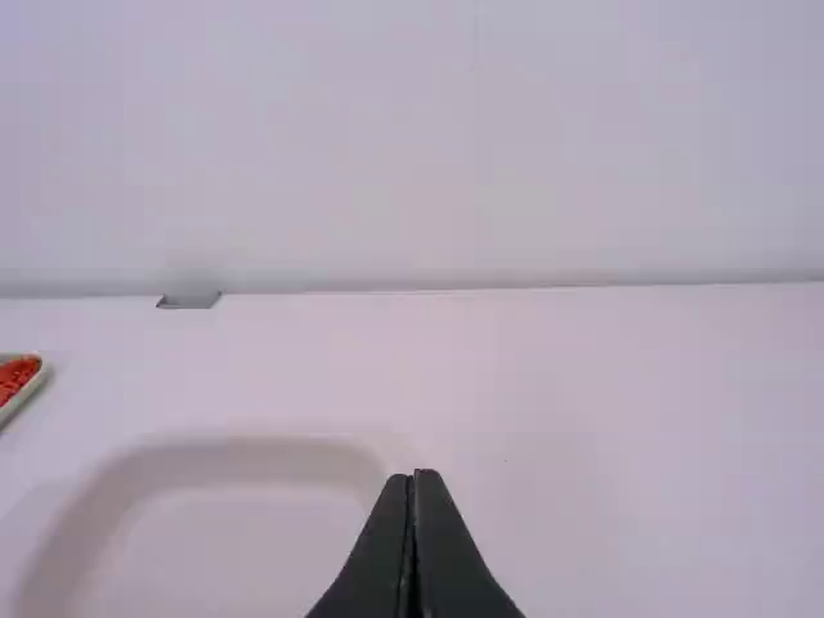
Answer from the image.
Q1. Does the TCP fall short of the white dish seen at (16, 398) after 0.45 m along its heading?
A1. no

Q2. How far to the side of the end effector does the white dish seen at (16, 398) lie? (Unit: m) Use a full sentence.
A2. Laterally, the white dish seen at (16, 398) lies away from the gripper tips by 0.325 m left.

